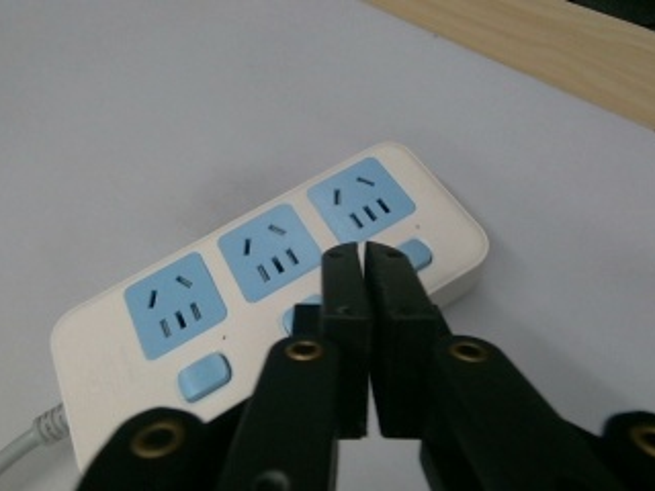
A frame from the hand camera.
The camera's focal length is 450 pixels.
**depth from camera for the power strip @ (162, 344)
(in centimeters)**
Somewhere near 16 cm.

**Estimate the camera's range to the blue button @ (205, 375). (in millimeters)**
The depth is 154 mm.

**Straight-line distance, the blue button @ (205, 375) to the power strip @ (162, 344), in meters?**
Just about 0.02 m.

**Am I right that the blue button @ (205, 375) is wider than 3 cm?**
nope

